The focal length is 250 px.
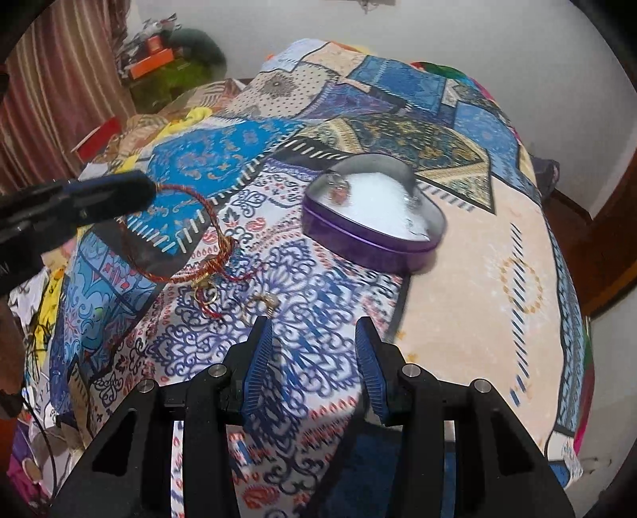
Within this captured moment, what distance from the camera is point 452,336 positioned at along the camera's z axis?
12.8 centimetres

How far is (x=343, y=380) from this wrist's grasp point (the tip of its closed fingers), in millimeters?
32

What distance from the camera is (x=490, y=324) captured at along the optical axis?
13.6 centimetres

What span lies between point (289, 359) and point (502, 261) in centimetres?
19.2

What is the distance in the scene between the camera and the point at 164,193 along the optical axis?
217 millimetres

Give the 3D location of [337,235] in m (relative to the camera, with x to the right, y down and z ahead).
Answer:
(0.017, -0.018, 0.159)

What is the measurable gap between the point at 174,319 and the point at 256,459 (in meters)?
0.106

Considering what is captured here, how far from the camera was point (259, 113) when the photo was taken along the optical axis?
18.40 inches

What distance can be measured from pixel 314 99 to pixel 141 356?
1.937ft

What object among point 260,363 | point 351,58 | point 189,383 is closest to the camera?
point 189,383

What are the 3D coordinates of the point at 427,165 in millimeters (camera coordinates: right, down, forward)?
(129, -107, 234)

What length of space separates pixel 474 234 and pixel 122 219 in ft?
1.136

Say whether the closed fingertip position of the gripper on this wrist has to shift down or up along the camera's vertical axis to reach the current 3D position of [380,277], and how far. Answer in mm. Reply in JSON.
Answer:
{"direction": "up", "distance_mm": 27}

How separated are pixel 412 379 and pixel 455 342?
7.8 cm

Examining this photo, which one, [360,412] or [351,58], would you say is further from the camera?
[351,58]

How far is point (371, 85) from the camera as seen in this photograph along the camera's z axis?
1.598 ft

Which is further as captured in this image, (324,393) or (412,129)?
(412,129)

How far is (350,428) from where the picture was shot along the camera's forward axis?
0.323 ft

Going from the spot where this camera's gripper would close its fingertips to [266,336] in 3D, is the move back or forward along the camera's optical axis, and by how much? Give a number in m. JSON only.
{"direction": "back", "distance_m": 0.020}

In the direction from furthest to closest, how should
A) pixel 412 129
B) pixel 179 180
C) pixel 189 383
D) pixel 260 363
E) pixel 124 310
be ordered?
1. pixel 412 129
2. pixel 179 180
3. pixel 124 310
4. pixel 260 363
5. pixel 189 383

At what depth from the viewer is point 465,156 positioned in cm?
24.0

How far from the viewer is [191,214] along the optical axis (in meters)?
0.199

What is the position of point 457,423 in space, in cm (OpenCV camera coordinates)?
(5.2, 5.6, 6.1)

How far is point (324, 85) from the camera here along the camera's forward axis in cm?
49.4

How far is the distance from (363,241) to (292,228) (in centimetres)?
6.3

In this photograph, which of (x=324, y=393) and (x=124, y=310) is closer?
(x=324, y=393)

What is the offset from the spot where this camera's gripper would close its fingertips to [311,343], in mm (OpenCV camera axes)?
(0, 9, 5)
